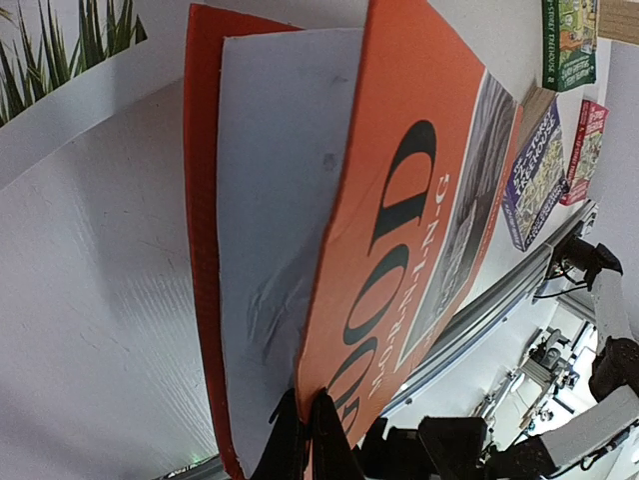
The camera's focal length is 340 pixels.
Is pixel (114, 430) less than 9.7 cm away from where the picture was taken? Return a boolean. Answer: False
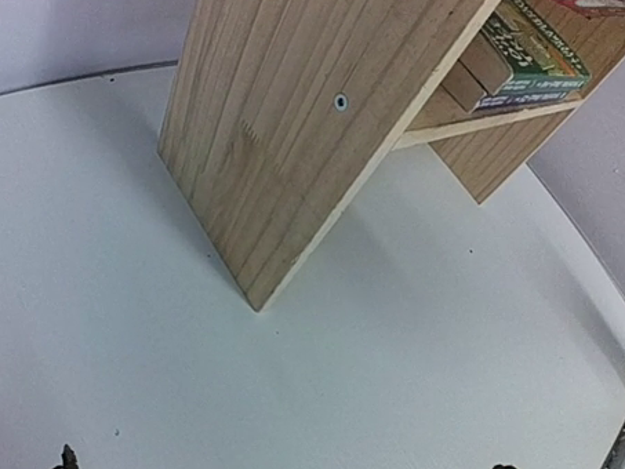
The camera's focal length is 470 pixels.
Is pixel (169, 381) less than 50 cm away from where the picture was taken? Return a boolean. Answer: True
